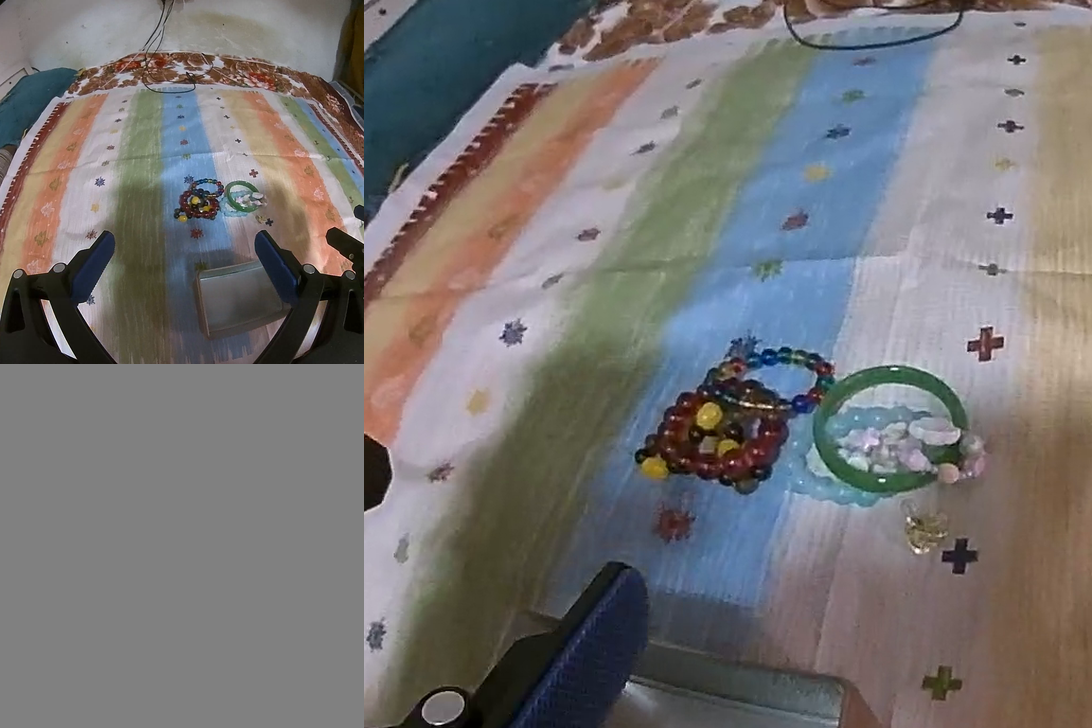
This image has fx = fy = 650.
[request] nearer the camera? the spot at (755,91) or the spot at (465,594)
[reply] spot at (465,594)
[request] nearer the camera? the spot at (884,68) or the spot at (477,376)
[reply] spot at (477,376)
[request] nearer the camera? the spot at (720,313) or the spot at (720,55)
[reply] spot at (720,313)
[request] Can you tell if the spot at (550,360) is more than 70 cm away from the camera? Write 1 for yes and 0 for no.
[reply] 0
